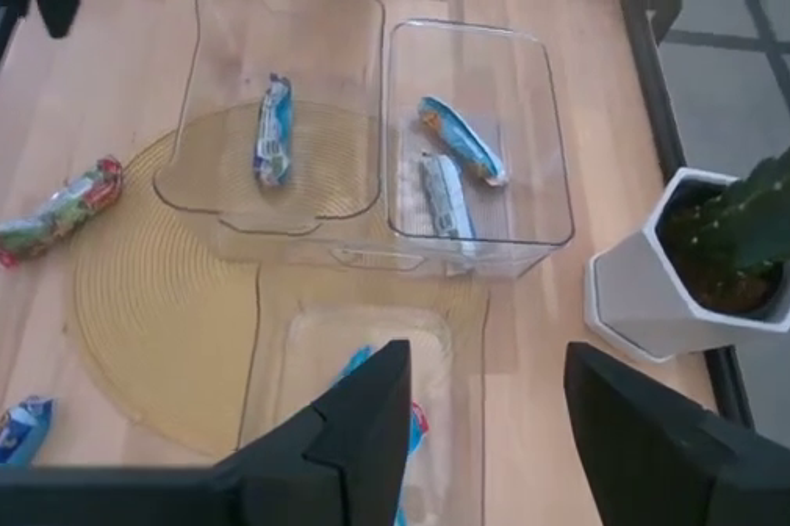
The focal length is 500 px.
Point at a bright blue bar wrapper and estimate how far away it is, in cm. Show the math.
Position in the image: (435, 115)
Opposite edges: (422, 100), (506, 184)
Apparent size = sqrt((506 - 422)**2 + (184 - 100)**2) = 119 px
Physical size ~ 12.8 cm
Distance = focal length * physical size / apparent size = 500 * 12.8 / 119 = 53.8 cm
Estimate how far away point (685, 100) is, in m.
1.849
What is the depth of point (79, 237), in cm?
45.6
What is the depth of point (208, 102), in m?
0.531
